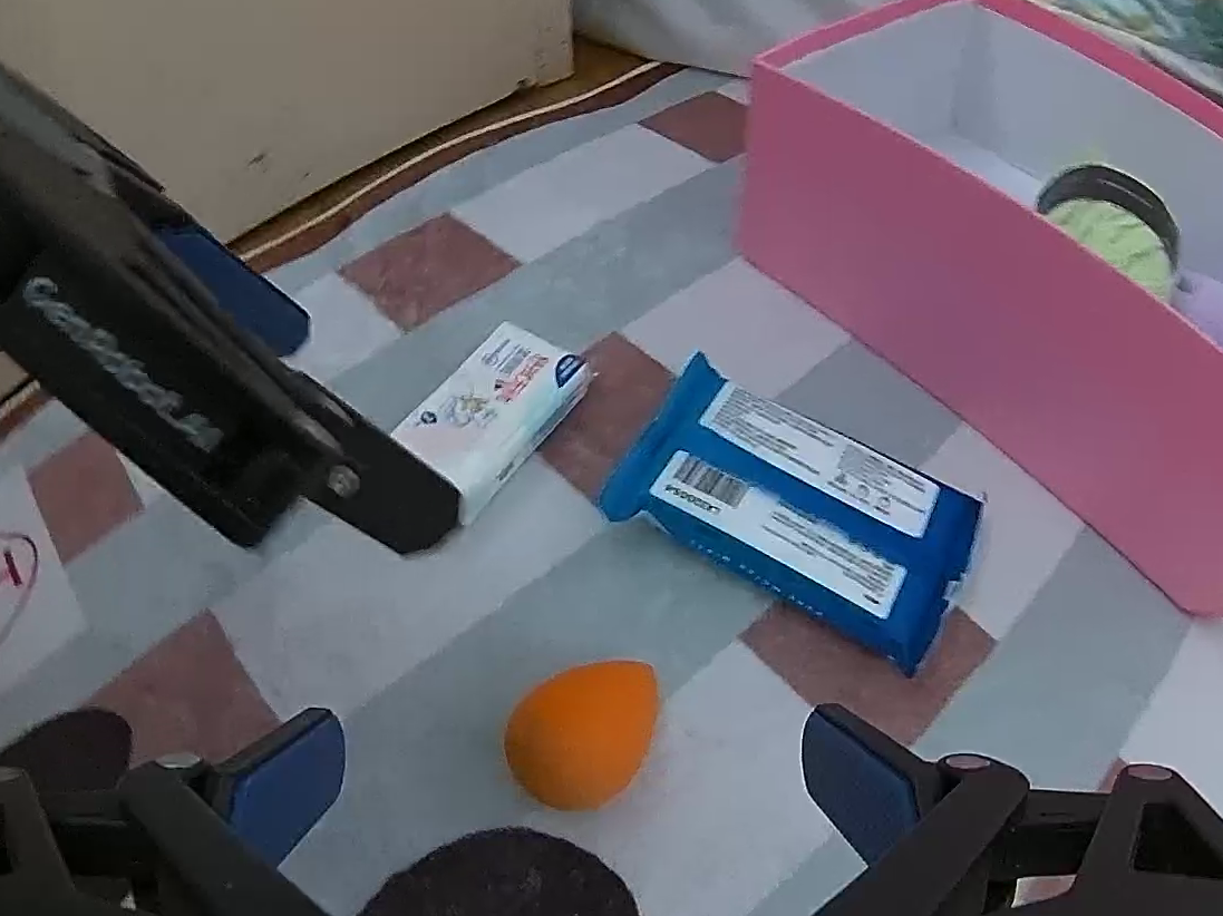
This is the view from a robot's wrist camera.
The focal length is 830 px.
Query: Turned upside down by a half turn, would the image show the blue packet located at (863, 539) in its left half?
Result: Yes.
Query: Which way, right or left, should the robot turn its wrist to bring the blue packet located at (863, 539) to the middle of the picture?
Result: Right.
